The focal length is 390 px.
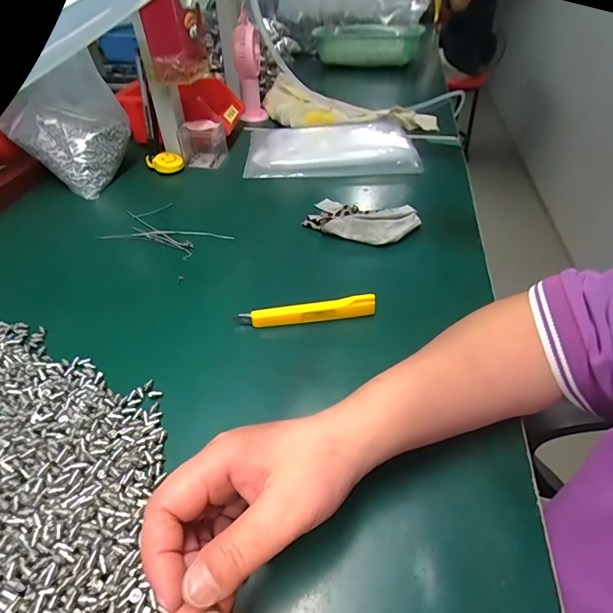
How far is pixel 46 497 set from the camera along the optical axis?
24.8cm

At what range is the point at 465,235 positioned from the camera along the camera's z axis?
47.5 centimetres

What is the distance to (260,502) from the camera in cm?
18.2

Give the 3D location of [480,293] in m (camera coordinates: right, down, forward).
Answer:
(0.183, -0.014, 0.412)

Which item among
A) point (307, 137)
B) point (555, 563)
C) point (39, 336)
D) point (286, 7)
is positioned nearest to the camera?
point (555, 563)

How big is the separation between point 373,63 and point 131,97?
2.944 feet

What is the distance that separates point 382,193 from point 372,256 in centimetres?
15.3

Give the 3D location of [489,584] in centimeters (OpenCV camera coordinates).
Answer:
(10.1, 15.3, 21.6)

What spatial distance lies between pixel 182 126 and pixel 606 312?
1.946 ft

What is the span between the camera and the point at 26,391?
30.8cm

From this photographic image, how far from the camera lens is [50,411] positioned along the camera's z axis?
0.29 metres

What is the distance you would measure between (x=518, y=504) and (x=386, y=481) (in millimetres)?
82

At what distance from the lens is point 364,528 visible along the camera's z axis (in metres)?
0.24

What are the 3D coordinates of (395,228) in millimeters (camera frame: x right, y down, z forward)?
(102, -90, 453)

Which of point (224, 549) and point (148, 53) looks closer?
point (224, 549)

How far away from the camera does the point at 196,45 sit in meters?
0.54

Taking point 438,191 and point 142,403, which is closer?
point 142,403

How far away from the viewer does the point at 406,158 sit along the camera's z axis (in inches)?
23.24

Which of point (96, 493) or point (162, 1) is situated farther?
point (162, 1)

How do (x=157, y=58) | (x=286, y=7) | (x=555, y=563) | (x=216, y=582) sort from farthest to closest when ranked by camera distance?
1. (x=286, y=7)
2. (x=157, y=58)
3. (x=555, y=563)
4. (x=216, y=582)

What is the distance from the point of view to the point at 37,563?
0.22m

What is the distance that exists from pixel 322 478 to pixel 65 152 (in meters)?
0.58

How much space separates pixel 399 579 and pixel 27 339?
0.36m
